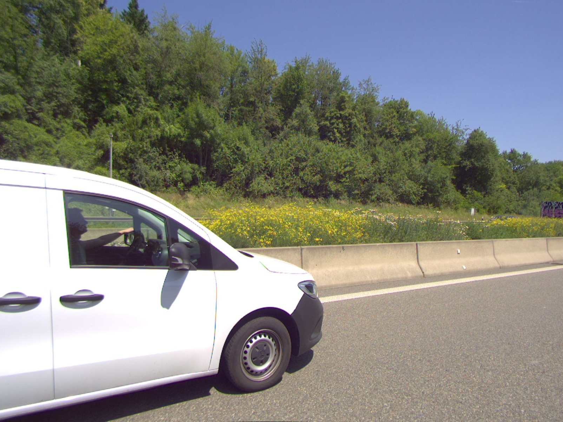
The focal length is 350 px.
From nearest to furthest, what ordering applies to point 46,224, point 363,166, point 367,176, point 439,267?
point 46,224 → point 439,267 → point 363,166 → point 367,176

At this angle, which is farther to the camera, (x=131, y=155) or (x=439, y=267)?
(x=131, y=155)

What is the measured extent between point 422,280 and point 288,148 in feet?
105

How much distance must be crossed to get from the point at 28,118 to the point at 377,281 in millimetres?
35863

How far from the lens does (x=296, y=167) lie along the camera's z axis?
132 feet

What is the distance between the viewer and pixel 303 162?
3973 centimetres

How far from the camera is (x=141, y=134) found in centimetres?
3117

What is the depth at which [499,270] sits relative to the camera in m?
9.46

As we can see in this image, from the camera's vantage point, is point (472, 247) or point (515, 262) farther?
point (515, 262)

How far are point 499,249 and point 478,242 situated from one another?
48.4 inches

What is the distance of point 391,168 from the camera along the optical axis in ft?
168

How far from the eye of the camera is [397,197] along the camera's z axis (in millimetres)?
49014

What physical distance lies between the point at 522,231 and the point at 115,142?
94.6ft

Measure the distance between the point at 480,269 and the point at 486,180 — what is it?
66094mm

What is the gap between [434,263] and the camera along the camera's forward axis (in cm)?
890

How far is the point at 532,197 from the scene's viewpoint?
7912 cm

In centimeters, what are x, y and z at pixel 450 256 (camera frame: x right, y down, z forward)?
(457, 119, 949)

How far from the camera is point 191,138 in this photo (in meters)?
33.6

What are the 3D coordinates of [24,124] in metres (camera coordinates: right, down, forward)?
(-20.96, -6.77, 27.73)

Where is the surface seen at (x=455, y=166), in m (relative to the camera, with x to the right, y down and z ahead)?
(32.45, -7.99, 65.63)

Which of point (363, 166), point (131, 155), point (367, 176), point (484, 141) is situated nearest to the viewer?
point (131, 155)

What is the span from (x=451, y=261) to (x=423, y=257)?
1.09 metres

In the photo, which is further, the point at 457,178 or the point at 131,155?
the point at 457,178
